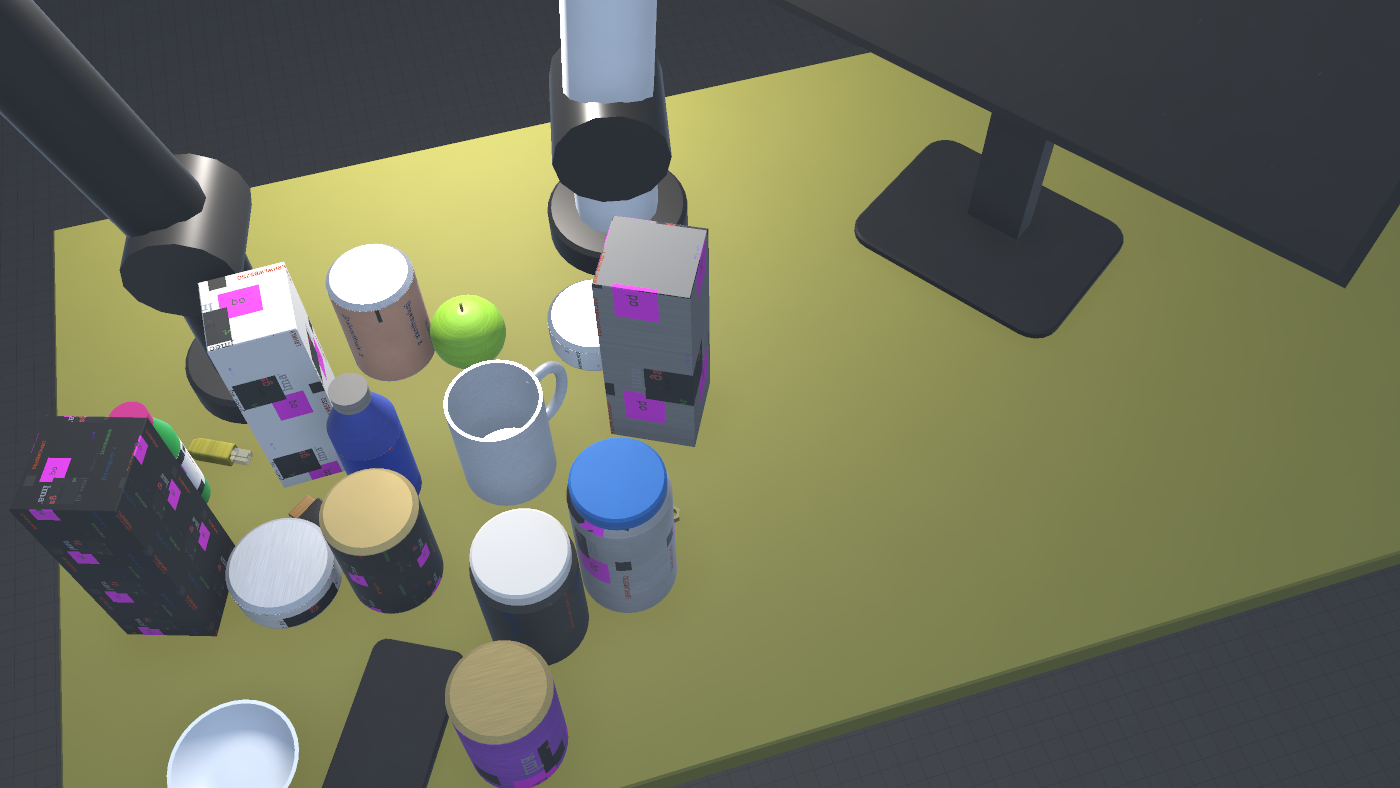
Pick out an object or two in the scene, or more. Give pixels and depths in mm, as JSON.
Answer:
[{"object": "can", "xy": [381, 311], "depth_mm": 1050}, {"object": "box", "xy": [126, 524], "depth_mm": 844}]

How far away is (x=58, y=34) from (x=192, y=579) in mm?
397

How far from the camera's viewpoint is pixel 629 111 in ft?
3.44

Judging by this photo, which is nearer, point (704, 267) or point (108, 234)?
point (704, 267)

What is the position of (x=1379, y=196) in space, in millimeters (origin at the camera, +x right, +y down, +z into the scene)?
(494, -144, 915)

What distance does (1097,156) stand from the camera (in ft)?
3.48

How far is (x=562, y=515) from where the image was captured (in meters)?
1.05

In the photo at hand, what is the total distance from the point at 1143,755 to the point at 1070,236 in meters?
0.85

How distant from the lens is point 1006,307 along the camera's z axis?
1.16 m

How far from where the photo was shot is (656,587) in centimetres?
97.8

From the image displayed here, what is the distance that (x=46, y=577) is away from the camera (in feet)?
6.18

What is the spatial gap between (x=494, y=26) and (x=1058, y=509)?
1.89m

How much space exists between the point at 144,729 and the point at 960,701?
113.7 centimetres

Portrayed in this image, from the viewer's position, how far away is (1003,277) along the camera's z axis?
1.18 m

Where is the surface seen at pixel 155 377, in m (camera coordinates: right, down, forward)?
(-0.493, -0.015, 1.140)

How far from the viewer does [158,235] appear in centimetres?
93.0

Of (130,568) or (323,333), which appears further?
(323,333)

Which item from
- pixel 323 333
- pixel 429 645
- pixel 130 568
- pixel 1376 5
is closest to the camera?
pixel 1376 5
